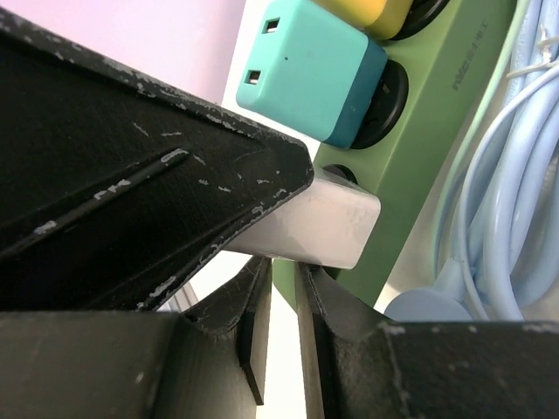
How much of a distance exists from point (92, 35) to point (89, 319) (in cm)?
43.1

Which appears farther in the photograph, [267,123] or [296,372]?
[267,123]

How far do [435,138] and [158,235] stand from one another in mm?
107

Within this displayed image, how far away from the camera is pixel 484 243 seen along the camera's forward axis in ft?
0.385

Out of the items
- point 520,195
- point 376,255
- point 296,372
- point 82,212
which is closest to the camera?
point 82,212

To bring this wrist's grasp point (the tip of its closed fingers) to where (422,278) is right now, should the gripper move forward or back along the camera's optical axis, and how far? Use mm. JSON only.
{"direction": "forward", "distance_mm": 26}

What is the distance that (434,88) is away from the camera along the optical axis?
0.122 metres

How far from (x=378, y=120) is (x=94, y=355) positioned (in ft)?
0.393

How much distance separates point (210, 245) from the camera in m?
0.079

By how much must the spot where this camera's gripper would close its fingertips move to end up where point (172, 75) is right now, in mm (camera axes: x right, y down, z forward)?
(-137, -188, 266)

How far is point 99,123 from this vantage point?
6.3cm

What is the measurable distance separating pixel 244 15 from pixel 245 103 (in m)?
0.328

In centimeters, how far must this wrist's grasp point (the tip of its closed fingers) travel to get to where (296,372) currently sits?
14.5

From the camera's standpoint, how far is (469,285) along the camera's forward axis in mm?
126

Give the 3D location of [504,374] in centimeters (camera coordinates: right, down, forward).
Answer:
(2.0, 1.4, 3.1)

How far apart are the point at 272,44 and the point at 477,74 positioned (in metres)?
0.078

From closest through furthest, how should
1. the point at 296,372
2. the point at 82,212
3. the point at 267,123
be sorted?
the point at 82,212 → the point at 296,372 → the point at 267,123

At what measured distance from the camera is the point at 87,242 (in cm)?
6.3

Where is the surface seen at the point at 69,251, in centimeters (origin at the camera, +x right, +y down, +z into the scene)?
(-3.9, 0.7, 6.1)

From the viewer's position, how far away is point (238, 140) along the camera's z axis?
80mm

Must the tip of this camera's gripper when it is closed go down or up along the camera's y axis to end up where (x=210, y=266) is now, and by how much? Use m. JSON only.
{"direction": "down", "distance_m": 0.044}

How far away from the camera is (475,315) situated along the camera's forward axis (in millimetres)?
125

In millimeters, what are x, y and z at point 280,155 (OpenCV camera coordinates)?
(-1, -15, 88)

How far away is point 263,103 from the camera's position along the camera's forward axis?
116mm

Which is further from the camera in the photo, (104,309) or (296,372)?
(296,372)

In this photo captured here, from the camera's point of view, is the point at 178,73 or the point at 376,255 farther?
the point at 178,73
